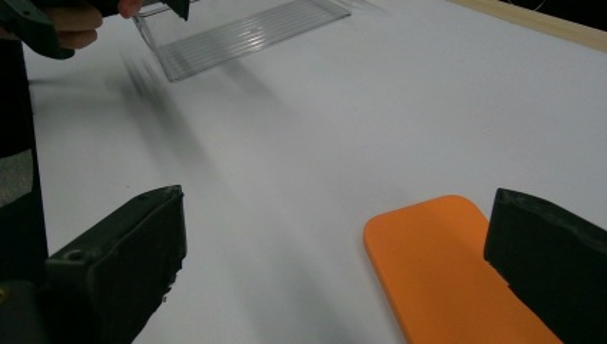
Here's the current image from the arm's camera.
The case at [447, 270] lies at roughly 17.0 centimeters from the camera.
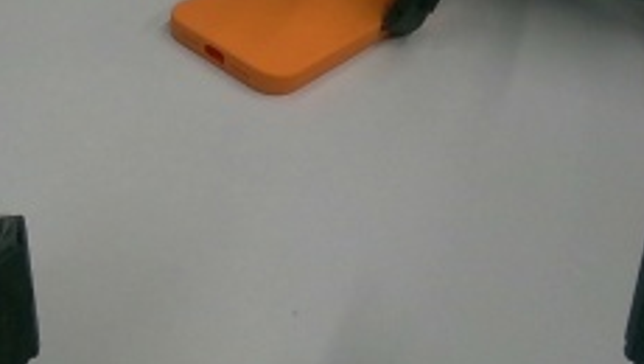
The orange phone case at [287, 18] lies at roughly 29.1 centimeters from the camera.
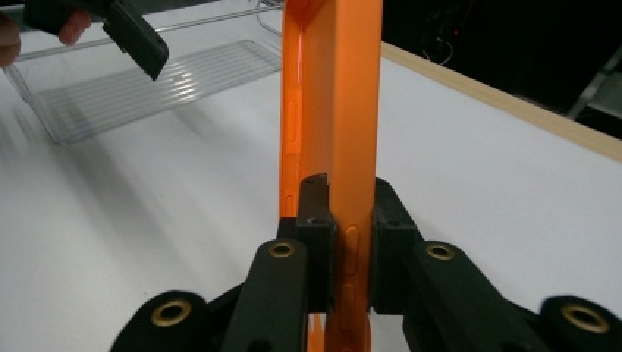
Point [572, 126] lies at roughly 37.2 centimeters from the camera.
